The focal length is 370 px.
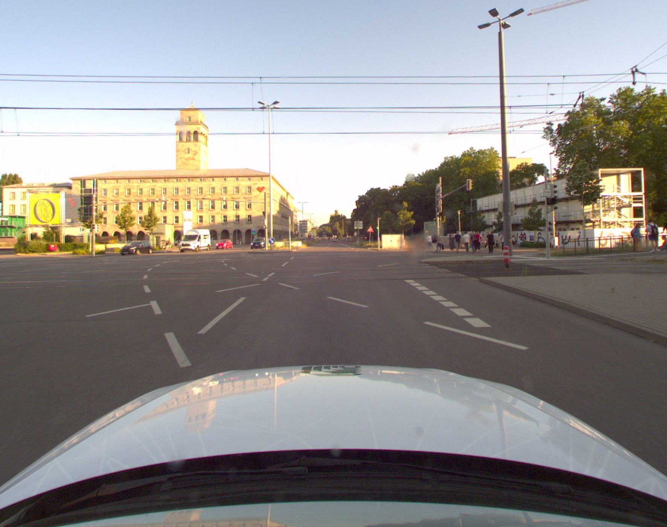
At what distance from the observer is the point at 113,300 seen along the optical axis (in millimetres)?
8552

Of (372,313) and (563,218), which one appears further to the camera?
(563,218)

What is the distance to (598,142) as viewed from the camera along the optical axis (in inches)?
1937

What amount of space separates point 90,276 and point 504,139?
22.5 metres

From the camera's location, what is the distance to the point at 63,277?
14090mm

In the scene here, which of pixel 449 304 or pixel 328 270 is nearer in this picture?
pixel 449 304

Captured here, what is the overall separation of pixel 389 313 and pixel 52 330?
18.4 feet

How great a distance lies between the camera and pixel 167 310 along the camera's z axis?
24.0ft

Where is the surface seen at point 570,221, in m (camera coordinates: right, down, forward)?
(29.07, -5.23, 45.38)

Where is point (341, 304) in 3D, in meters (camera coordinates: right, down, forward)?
(0.16, 0.82, 7.75)

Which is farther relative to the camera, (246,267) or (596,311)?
(246,267)

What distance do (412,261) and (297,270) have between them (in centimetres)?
654

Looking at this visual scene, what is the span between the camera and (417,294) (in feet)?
28.4

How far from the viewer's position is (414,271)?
13.8m

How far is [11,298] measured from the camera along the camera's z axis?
29.8 ft

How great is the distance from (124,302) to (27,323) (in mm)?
1978

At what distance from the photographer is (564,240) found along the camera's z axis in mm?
44629

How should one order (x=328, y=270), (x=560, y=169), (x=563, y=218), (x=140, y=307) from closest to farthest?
(x=140, y=307)
(x=328, y=270)
(x=563, y=218)
(x=560, y=169)

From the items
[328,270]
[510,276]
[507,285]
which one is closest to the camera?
[507,285]

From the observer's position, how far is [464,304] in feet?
24.1

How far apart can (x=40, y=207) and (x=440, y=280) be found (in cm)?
5903

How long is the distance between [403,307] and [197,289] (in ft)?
19.1

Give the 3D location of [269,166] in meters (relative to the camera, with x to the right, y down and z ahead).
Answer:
(-6.25, -9.28, 34.74)
